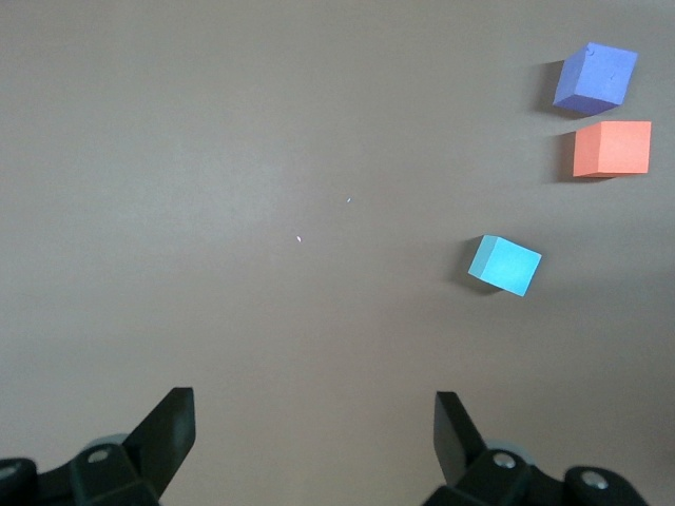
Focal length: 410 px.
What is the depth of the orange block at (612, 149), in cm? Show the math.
Physical size ~ 6.7 cm
Endpoints: (612, 121), (612, 176)
Apparent size = 176 - 121 = 55 px
Distance = focal length * physical size / apparent size = 410 * 6.7 / 55 = 49.9 cm
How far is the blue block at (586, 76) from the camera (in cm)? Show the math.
Physical size ~ 7.8 cm
Endpoints: (563, 70), (627, 87)
Apparent size = sqrt((627 - 563)**2 + (87 - 70)**2) = 66 px
Distance = focal length * physical size / apparent size = 410 * 7.8 / 66 = 48.5 cm
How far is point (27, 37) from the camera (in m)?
0.571
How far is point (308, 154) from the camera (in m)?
0.573
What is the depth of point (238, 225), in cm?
58.8
